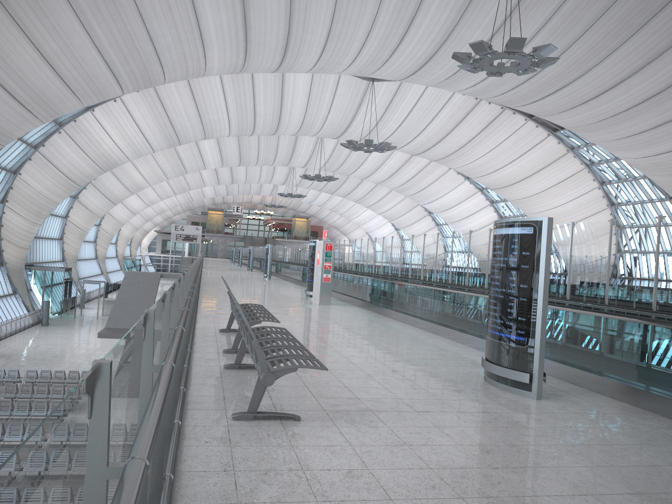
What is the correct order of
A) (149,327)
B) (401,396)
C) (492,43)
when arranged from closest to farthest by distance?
1. (149,327)
2. (401,396)
3. (492,43)

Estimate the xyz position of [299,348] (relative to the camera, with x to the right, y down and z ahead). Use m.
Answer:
(-0.33, 0.88, 5.30)

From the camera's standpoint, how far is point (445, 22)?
2705cm

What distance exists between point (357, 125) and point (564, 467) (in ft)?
146

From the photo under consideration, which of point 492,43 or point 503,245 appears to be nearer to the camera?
point 503,245

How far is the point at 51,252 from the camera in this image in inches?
2201

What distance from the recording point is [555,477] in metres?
3.72

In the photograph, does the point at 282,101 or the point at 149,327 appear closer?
the point at 149,327

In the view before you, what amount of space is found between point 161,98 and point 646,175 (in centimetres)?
3347

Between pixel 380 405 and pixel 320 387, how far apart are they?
792 mm

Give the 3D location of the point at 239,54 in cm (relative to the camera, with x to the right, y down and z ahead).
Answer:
(-472, -962, 2840)

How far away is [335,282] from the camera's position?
2030 cm

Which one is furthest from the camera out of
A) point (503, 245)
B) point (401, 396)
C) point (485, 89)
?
point (485, 89)

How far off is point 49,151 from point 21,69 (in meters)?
17.4

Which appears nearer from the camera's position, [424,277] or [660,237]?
[660,237]

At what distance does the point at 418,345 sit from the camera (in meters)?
9.43

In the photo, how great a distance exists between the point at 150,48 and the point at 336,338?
20.9 meters

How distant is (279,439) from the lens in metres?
4.11

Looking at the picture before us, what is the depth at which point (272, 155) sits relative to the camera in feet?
208

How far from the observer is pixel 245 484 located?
10.7 feet

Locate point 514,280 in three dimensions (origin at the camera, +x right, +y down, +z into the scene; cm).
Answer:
(192, 31, 628)

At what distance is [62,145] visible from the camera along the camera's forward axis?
40.0 metres

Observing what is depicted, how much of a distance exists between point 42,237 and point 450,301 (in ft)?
166
